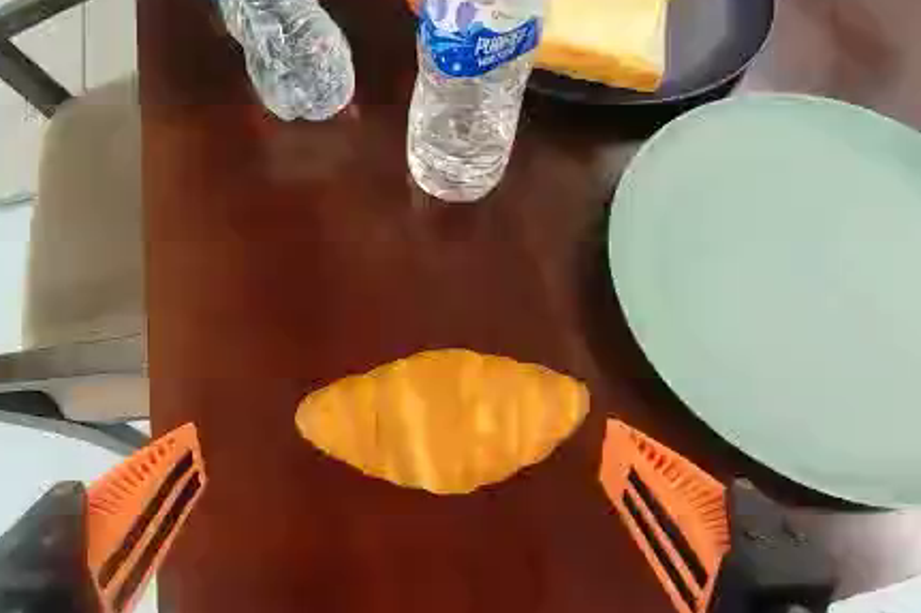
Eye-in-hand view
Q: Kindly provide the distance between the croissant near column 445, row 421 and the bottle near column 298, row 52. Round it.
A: 23 cm
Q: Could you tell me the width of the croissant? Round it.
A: 6 cm
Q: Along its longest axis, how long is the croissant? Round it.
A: 14 cm
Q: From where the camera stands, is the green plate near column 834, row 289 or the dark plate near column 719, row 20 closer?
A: the green plate
